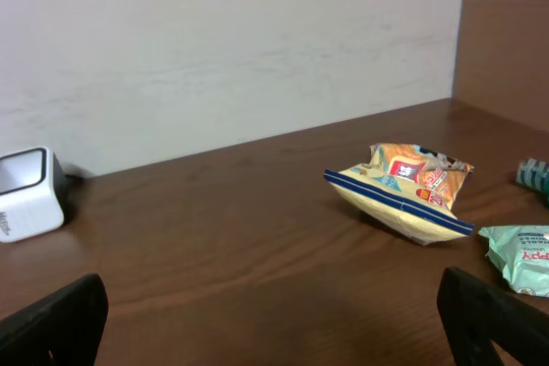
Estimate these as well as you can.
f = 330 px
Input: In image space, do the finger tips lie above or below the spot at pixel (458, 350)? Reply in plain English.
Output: The finger tips appear above the spot at pixel (458, 350) in the photo.
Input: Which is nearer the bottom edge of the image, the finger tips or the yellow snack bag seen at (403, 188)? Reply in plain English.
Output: The finger tips are closer to the bottom edge than the yellow snack bag seen at (403, 188).
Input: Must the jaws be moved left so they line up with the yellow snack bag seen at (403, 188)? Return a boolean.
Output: False
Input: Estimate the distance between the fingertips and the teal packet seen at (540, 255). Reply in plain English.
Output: Measured from the fingertips, the teal packet seen at (540, 255) is 28.3 centimeters away.
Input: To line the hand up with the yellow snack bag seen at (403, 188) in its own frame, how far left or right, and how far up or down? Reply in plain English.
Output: To center the yellow snack bag seen at (403, 188) on the tool axis, the gripper moves 14.0 centimeters right and 7.6 centimeters down.
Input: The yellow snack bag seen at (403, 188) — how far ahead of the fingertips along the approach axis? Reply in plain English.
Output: Moving straight along its axis, the tool tip reaches the level of the yellow snack bag seen at (403, 188) after 23.4 centimeters.
